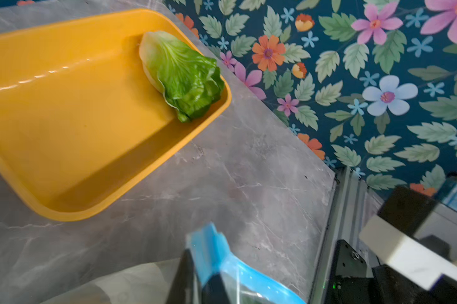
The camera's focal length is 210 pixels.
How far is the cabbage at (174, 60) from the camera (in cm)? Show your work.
Physical size ≈ 16.5 cm
Edge pixels: (153, 32), (209, 106)
Size in pixels = sqrt((209 - 153)^2 + (106 - 32)^2) = 93 px
Depth = focal length * physical size / size in pixels = 210 * 16.5 / 93 = 37.3 cm
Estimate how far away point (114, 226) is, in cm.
29.0
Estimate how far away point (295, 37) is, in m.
0.510
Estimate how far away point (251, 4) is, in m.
0.527
